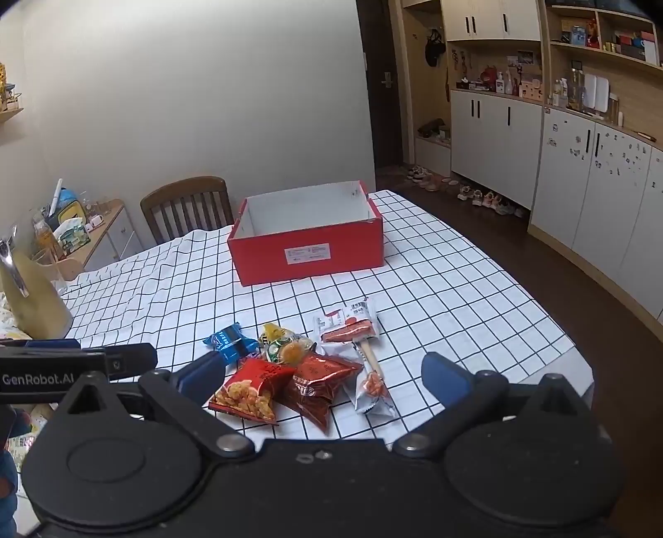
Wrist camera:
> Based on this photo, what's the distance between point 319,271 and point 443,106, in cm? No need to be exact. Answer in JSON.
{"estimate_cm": 312}
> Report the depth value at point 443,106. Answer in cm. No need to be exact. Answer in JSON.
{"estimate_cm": 273}
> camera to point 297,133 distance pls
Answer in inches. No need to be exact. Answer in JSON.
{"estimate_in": 52}
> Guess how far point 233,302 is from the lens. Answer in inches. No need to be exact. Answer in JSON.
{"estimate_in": 22}
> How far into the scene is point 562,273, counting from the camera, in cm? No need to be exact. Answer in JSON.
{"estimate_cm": 153}
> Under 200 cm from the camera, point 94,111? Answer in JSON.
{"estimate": true}
